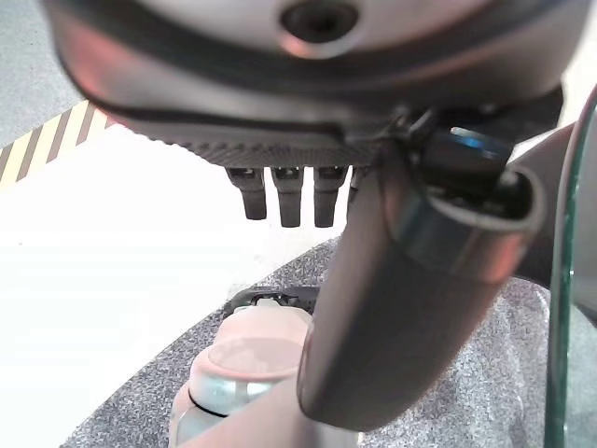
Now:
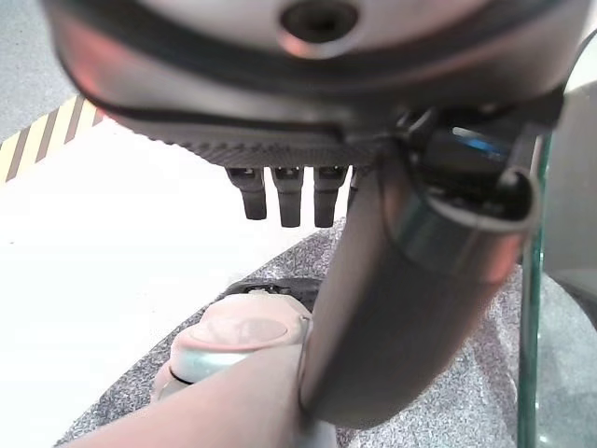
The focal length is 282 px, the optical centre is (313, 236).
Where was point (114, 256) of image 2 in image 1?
[122, 259]
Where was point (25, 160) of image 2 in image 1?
[36, 160]
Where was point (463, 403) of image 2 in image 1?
[469, 419]
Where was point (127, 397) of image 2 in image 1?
[131, 403]
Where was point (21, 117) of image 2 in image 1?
[34, 117]
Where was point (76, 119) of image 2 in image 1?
[88, 121]
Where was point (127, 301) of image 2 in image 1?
[134, 305]
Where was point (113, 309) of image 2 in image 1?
[120, 313]
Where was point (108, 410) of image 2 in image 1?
[112, 416]
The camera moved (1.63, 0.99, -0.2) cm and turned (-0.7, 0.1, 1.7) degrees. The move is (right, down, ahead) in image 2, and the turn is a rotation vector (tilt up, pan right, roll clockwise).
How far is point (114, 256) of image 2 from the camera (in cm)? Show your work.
Match in image 1: (122, 259)
Lens distortion: small
Corrected for the turn = (122, 259) rotated by (0.7, -0.1, -1.7) degrees = (122, 261)
Parallax in x = 122 − 114 = 8 px, too small to triangulate
Depth ≈ 48.8 cm
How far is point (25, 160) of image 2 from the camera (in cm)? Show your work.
Match in image 1: (36, 160)
Lens distortion: small
Corrected for the turn = (36, 160) rotated by (0.7, -0.1, -1.7) degrees = (32, 164)
Parallax in x = 32 − 25 = 7 px, too small to triangulate
Depth ≈ 50.3 cm
